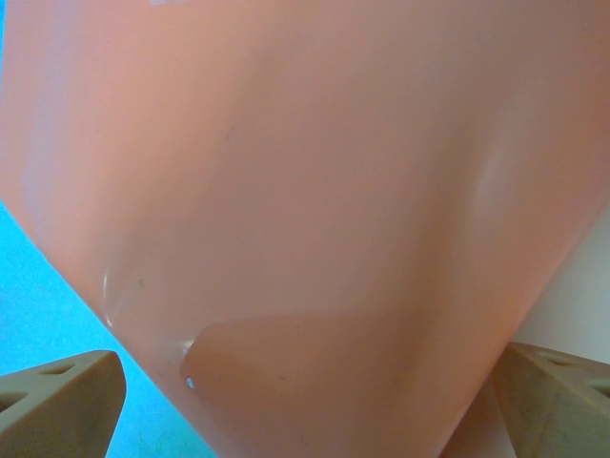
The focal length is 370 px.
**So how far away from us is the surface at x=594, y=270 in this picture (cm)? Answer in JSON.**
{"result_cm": 11.6}

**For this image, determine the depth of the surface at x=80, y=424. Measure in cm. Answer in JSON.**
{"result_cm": 7.8}

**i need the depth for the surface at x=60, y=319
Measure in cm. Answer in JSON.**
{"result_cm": 26.6}

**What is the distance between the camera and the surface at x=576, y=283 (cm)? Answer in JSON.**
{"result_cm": 11.8}

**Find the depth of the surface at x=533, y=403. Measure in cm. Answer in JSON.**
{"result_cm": 7.9}

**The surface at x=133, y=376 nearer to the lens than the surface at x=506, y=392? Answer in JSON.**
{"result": false}

